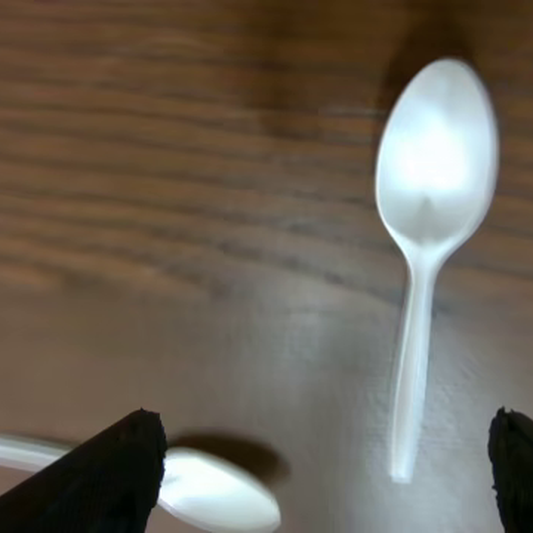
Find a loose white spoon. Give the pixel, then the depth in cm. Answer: 433,163, 15.5 cm
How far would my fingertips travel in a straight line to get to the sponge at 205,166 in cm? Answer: not in frame
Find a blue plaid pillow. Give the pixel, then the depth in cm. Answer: not visible
